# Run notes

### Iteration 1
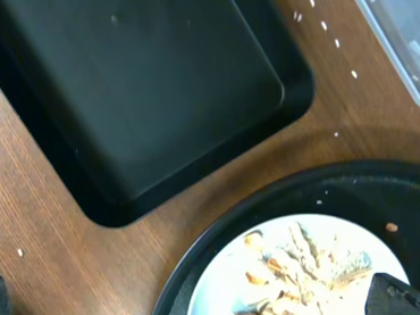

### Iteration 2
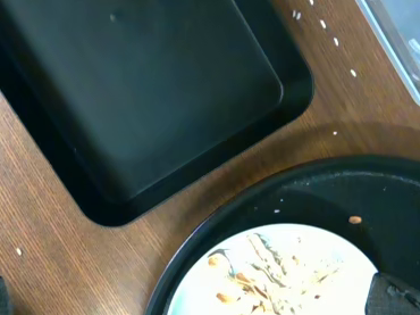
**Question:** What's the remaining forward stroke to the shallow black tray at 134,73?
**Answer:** 218 mm

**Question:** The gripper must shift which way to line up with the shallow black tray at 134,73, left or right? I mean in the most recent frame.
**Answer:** Left

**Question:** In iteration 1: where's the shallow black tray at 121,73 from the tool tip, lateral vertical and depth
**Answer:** 54 mm left, 10 mm up, 217 mm forward

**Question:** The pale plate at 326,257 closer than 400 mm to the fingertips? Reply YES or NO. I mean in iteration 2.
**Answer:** YES

